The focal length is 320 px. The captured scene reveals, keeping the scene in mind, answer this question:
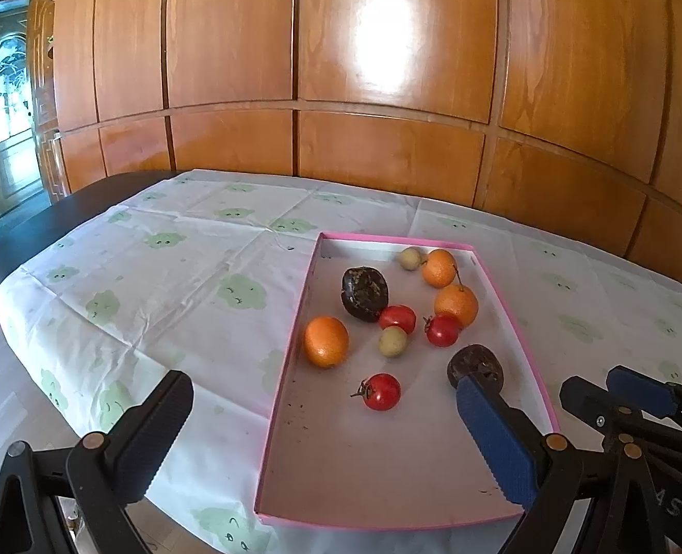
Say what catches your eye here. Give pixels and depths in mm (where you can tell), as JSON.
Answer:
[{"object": "doorway", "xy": [2, 126]}, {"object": "shallow pink-rimmed tray", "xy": [283, 374], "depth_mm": 195}, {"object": "wooden panelled wall", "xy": [378, 75], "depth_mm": 487}]

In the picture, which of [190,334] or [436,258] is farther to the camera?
[436,258]

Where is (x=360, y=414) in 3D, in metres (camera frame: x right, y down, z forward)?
(0.014, 0.094, 0.203)

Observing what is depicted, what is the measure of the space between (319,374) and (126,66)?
0.956 metres

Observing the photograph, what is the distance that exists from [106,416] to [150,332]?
93mm

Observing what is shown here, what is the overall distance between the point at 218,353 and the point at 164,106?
2.410 ft

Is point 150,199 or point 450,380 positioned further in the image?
point 150,199

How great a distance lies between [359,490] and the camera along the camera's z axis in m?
0.157

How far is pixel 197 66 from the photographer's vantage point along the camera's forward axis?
559mm

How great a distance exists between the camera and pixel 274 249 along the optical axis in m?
0.382

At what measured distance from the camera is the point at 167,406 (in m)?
0.080

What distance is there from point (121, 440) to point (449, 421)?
0.202m

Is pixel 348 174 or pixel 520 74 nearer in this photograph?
pixel 520 74

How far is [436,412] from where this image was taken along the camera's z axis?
204 mm

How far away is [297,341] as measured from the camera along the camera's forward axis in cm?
23.5

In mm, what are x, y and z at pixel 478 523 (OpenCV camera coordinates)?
(87, 149, 135)

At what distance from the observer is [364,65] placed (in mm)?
484

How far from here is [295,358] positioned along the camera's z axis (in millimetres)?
231
